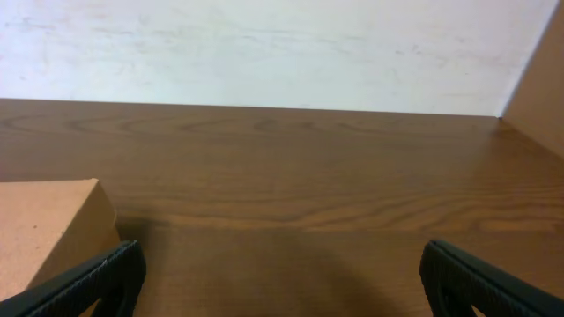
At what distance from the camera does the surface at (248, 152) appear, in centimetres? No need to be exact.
Its depth is about 46 cm.
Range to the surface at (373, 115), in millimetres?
It's 618 mm away.
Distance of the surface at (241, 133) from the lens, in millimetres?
Looks like 515 mm.
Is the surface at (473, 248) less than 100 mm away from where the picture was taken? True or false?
False
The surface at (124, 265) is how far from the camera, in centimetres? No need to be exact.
About 8 cm from the camera.
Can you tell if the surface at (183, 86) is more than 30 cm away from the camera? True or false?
True
